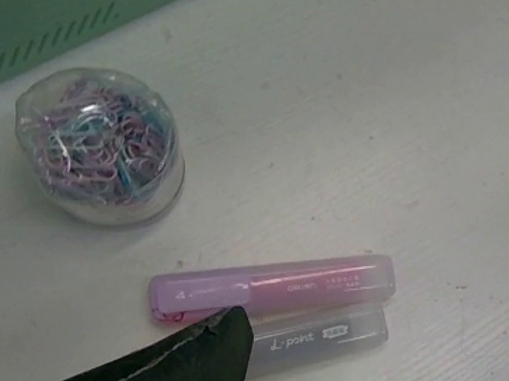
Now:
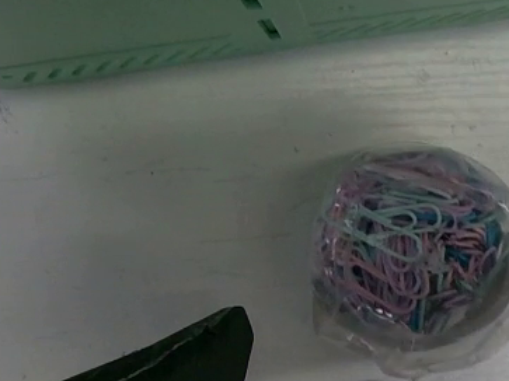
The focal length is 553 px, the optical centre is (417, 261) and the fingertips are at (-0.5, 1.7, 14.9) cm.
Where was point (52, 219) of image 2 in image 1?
out of view
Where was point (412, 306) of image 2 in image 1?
[118, 176]
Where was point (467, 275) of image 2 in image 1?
[143, 147]
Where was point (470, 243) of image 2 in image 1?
[132, 126]
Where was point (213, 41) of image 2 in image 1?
out of view
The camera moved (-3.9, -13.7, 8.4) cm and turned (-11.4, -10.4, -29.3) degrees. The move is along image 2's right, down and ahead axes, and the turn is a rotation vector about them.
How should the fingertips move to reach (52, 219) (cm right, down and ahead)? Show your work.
Match in image 1: out of view, so can't triangulate
Depth ≈ 16.6 cm
Right of the camera = (x - centre x) · depth / focal length = (52 - 417) · 16.6 / 553 = -11.0 cm
Down from the camera = (y - centre y) · depth / focal length = (219 - 261) · 16.6 / 553 = -1.3 cm
Offset = (right, down, depth) - fingertips = (-11.0, -1.3, 16.6) - (-0.5, 1.7, 14.9) = (-10.5, -3.0, 1.7) cm
If I closed now, would that point be between the fingertips? no
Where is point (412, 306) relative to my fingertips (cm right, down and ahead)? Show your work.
Match in image 1: (118, 176)
Lens distortion: small
Without the rotation = (118, 176) rotated by (11.4, 10.4, 29.3) degrees = (322, -42)
Shift in y = -42 - 306 = -348 px
Pixels from centre = -42 - 261 = -303 px
Depth = (focal length · move down - pixels from centre · move ahead) / shift = (553 · (-13.7) - (-303) · 8.4) / (-348) = (-7576.1 - (-2545.2)) / (-348) = -5030.9 / (-348) = 14.5 cm
Right of the camera = (x - centre x) · depth / focal length = (412 - 417) · 14.5 / 553 = -0.1 cm
Down from the camera = (y - centre y) · depth / focal length = (306 - 261) · 14.5 / 553 = 1.2 cm
Offset = (right, down, depth) - fingertips = (-0.1, 1.2, 14.5) - (-0.5, 1.7, 14.9) = (0.4, -0.5, -0.4) cm
If I closed now, would that point be between the fingertips? yes
